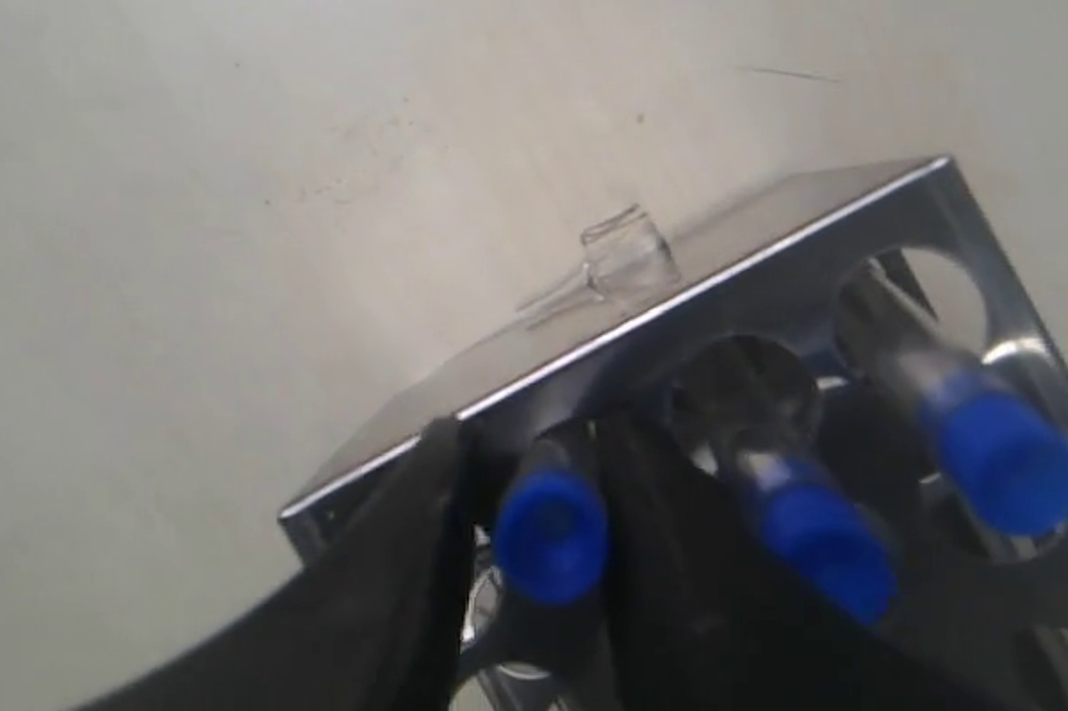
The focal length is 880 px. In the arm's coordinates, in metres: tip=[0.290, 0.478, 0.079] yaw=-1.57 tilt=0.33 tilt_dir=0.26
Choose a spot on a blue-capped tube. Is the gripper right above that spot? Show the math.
Blue-capped tube: pixel (553, 535)
Where the gripper would land: (541, 479)
Offset right in the image ≈ 0.003 m
Offset up in the image ≈ 0.001 m
Image right, in the arm's axes = (cos(yaw), sin(yaw)) = (cos(-1.57), sin(-1.57)) = (0.001, -1.000)
Image up, in the arm's axes = (-sin(yaw), cos(yaw)) = (1.000, 0.001)
Move = offset right * image right + offset up * image up = 0.003 * (0.001, -1.000) + 0.001 * (1.000, 0.001) = (0.001, -0.003) m
New position = tip + move = (0.290, 0.478) + (0.001, -0.003) = (0.291, 0.475) m
Length of the move = sqrt(0.001^2 + (-0.003)^2) = 0.003 m
Lined up (within 0.02 m)? 0.003 < 0.02, so yes
